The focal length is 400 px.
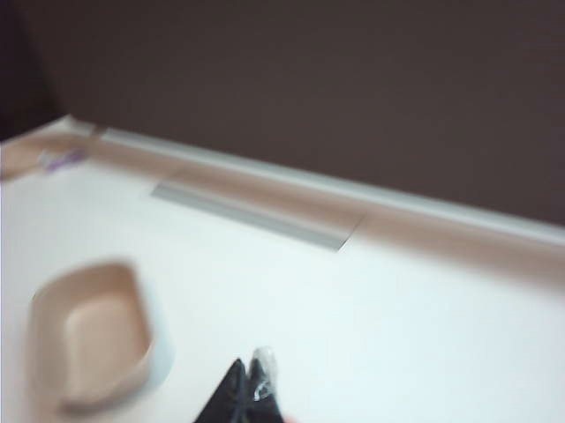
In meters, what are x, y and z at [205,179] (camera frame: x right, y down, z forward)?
(-0.157, -0.059, 0.766)

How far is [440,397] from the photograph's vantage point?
0.366 meters

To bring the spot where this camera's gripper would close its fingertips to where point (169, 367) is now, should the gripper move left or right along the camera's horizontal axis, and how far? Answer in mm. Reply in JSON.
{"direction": "left", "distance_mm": 113}

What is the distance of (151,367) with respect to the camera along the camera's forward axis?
0.416 m

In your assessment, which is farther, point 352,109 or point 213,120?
point 213,120

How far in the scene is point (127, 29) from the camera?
0.674m

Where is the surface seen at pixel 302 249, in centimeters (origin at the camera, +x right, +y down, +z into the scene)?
(2.1, 5.6, 56.4)

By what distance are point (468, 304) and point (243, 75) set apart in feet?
1.471

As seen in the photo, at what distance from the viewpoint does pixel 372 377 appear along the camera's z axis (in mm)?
388

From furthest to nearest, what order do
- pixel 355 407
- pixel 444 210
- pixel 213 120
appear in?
pixel 213 120 → pixel 444 210 → pixel 355 407

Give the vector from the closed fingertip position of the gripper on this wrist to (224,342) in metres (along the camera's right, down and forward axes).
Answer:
(-0.059, 0.106, 0.340)

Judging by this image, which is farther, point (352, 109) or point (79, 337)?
point (352, 109)

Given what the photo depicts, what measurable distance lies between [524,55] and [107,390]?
0.537 m

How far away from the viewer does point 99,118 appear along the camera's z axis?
0.867 metres

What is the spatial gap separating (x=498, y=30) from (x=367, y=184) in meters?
0.272

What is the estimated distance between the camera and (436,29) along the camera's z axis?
459mm

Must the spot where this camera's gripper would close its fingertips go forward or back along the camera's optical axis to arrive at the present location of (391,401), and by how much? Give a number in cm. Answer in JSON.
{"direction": "forward", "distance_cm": 27.0}

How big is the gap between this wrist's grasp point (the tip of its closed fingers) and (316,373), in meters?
0.327

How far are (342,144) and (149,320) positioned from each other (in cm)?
36.9

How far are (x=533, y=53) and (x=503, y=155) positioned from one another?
0.413 ft

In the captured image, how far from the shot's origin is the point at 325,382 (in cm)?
38.8

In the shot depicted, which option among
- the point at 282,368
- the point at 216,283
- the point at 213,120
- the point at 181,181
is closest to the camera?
the point at 282,368

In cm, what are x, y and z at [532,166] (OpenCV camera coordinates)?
(30.2, -5.5, 49.8)

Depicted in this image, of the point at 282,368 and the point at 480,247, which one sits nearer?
the point at 282,368

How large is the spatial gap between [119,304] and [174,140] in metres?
0.392

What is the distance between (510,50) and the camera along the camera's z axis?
0.438 m

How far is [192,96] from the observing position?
696 mm
